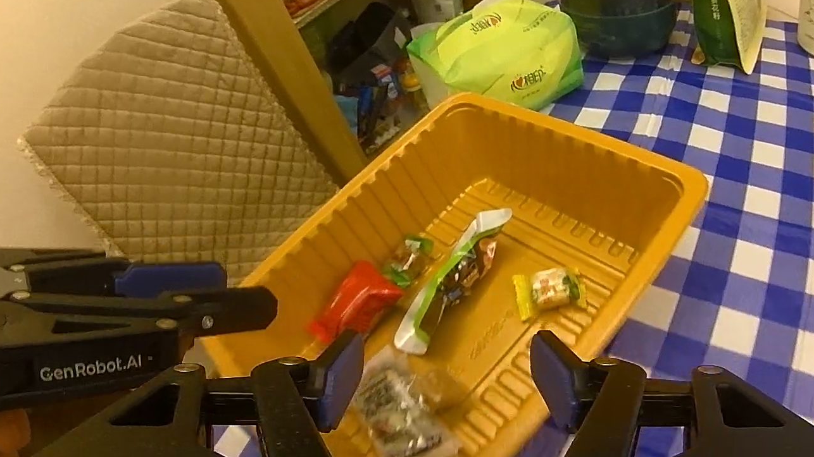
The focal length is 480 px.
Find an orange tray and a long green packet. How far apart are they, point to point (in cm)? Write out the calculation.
Orange tray: pixel (597, 204), depth ≈ 31.0 cm
Long green packet: pixel (471, 258), depth ≈ 30.9 cm
Offset across the image ≈ 9.3 cm
Depth offset = 31.0 - 30.9 = 0.1 cm
Distance = sqrt(offset across the image^2 + depth offset^2) = sqrt(9.3^2 + 0.1^2) = 9.3 cm
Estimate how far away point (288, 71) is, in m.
0.796
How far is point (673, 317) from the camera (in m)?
0.263
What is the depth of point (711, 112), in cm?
36.0
